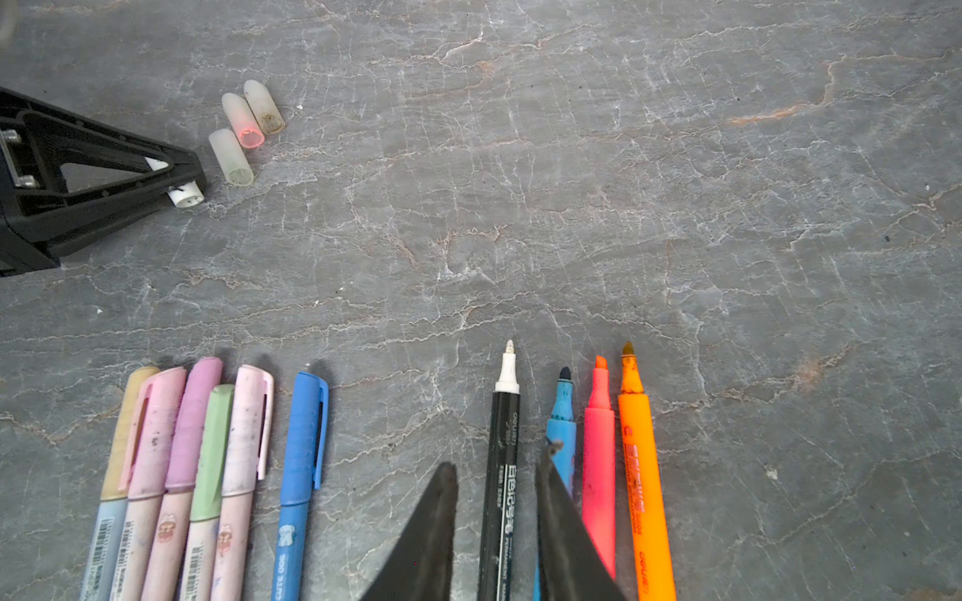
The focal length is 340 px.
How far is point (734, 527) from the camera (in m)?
0.17
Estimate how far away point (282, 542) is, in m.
0.16
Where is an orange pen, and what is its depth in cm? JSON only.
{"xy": [646, 506], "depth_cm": 15.7}
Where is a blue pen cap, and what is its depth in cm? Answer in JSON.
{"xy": [308, 401], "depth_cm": 17.7}
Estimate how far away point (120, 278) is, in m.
0.21
